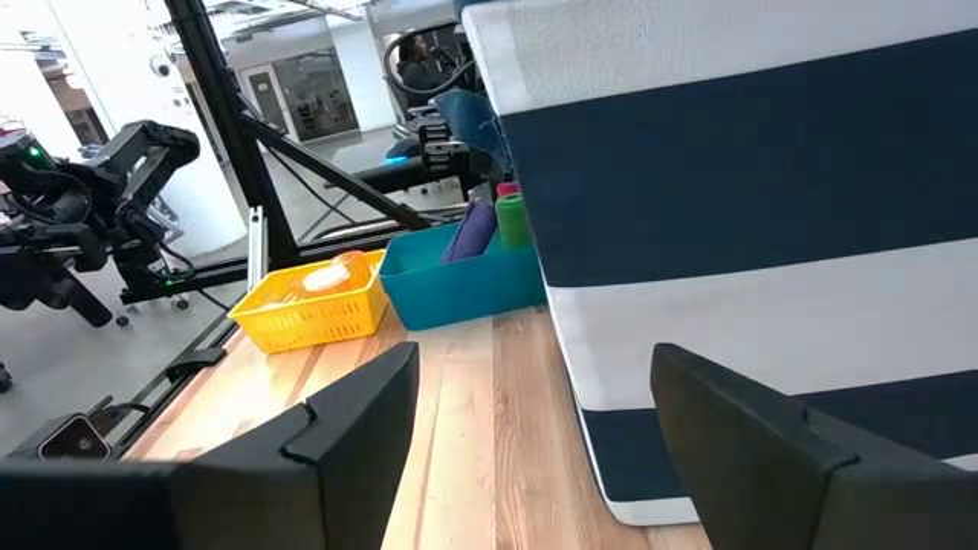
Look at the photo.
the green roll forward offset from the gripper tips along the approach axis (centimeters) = 37.1
